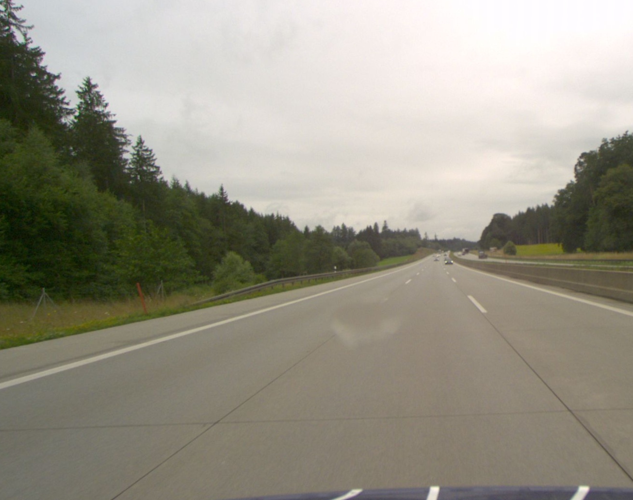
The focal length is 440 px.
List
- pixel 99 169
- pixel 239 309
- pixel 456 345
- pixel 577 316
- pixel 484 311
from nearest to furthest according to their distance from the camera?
1. pixel 456 345
2. pixel 577 316
3. pixel 484 311
4. pixel 239 309
5. pixel 99 169

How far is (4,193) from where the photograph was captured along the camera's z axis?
37608mm

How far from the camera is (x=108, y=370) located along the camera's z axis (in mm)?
8716

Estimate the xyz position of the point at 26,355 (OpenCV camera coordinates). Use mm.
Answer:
(-5640, 2222, 11055)

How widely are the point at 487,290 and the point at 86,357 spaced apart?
54.4 feet

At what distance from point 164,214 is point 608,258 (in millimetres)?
70988

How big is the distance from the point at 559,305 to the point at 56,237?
1509 inches

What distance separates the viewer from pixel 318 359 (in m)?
7.99

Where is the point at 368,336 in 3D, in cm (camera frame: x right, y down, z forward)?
(129, 197, 1003)

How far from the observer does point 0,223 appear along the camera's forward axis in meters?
36.5

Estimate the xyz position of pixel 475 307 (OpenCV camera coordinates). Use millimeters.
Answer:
(5352, 1929, 13780)

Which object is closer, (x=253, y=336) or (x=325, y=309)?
(x=253, y=336)

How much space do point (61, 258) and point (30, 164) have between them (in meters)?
7.64

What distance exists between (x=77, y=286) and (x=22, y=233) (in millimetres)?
6855

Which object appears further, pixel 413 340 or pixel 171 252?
pixel 171 252

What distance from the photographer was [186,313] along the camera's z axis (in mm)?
17598

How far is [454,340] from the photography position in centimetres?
856

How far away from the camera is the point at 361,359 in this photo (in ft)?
25.1

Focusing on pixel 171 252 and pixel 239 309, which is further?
pixel 171 252

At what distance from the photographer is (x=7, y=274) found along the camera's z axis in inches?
1360

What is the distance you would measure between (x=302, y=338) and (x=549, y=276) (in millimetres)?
17773

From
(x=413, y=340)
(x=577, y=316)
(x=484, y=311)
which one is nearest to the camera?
(x=413, y=340)

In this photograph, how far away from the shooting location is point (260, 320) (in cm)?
1455
